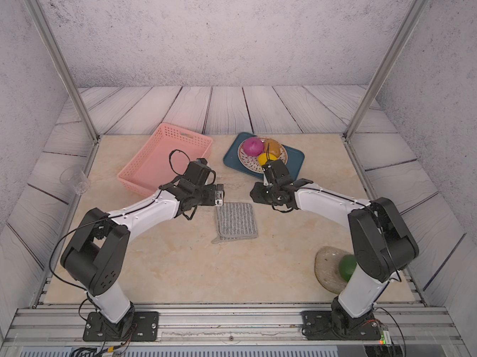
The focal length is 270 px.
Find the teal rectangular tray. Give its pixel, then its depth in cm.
(231, 158), 114.3 cm
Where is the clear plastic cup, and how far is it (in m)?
(75, 177), 1.048 m
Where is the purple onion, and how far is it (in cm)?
(252, 146), 110.9 cm
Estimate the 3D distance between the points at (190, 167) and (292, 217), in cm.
47.5
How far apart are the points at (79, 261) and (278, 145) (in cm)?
88.3
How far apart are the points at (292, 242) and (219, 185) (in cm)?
33.6
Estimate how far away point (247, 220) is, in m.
0.938
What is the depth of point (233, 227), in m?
0.923
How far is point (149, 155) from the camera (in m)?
1.152
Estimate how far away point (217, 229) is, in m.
0.921
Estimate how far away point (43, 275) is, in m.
0.889
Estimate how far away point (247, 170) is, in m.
1.070
